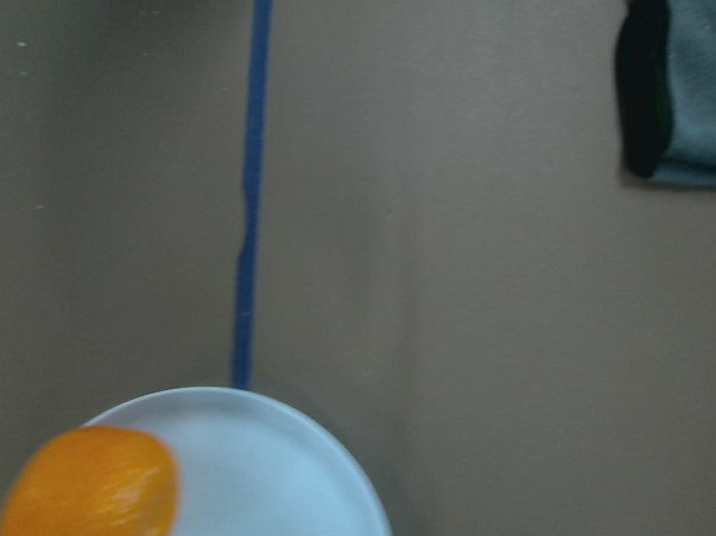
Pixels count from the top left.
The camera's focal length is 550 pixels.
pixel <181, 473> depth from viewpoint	26.9 cm
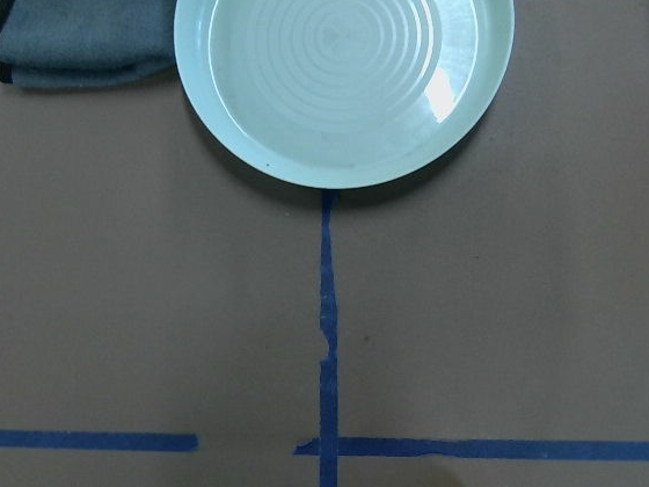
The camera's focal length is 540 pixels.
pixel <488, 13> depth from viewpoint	29.9 cm
